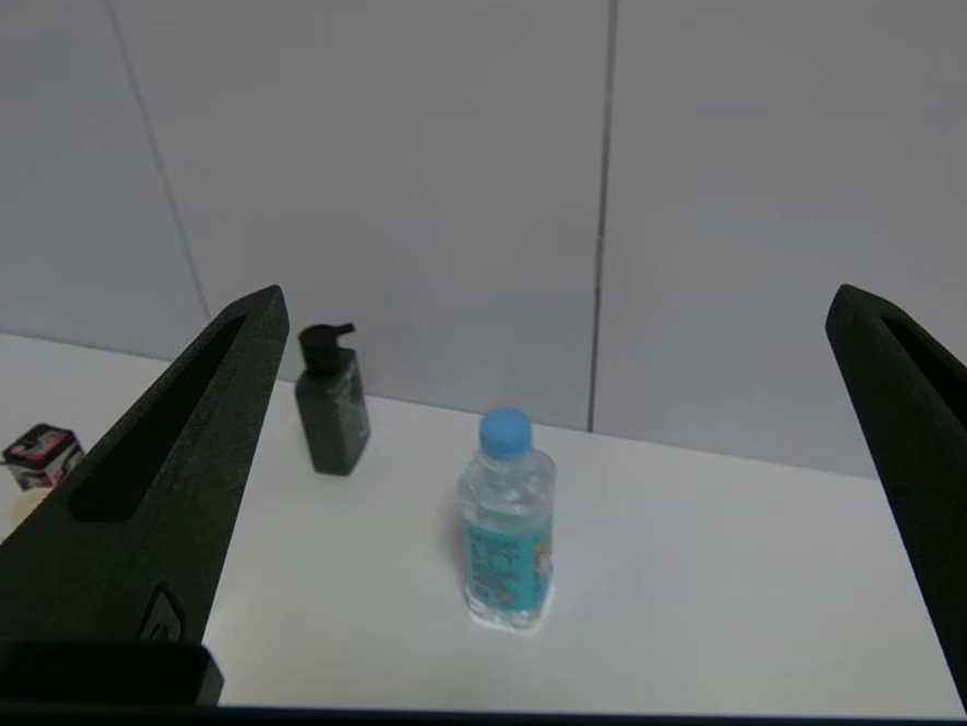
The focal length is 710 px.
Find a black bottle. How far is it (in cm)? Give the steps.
Position in the image: (331, 401)
Opposite edges: (298, 405), (363, 395)
Span in pixels = √((363 - 298)² + (405 - 395)²) = 66 px
Real span ≈ 5.9 cm
Distance = focal length · real span / span in pixels = 710 · 5.9 / 66 = 63.5 cm
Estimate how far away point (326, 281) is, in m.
0.659
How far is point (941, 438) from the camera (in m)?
0.091
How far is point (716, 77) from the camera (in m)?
0.453
